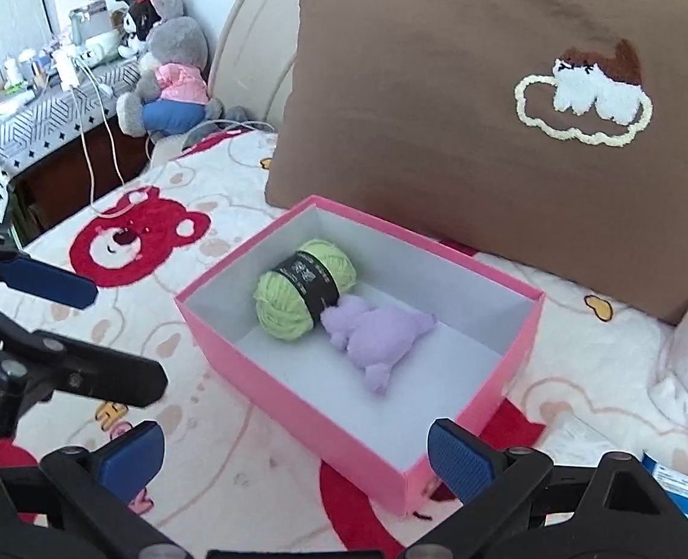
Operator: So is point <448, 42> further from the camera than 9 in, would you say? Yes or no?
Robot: yes
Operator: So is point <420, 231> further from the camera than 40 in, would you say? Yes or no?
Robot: no
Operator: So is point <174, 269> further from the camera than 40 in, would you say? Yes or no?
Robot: no
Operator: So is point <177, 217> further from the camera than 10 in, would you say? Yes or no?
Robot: yes
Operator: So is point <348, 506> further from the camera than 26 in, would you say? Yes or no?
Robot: no
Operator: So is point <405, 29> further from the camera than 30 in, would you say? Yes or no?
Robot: no
